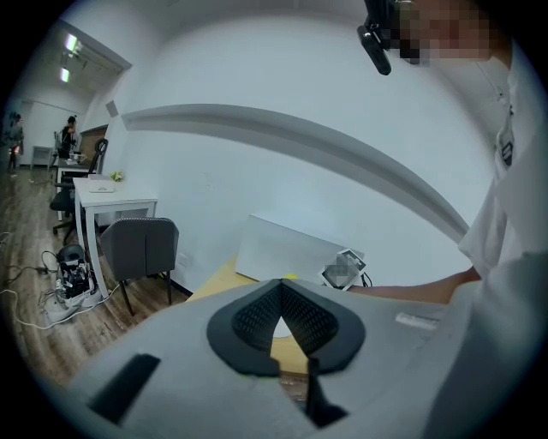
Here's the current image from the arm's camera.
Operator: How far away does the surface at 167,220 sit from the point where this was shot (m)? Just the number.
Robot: 0.521
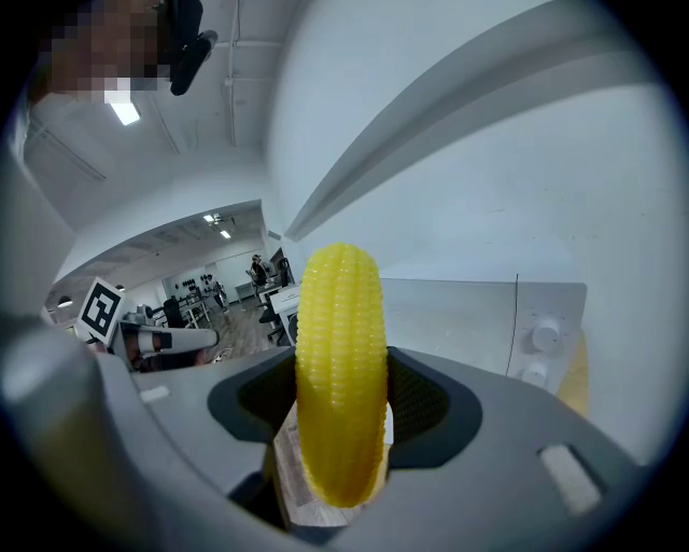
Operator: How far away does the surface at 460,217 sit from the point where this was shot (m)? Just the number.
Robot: 0.455
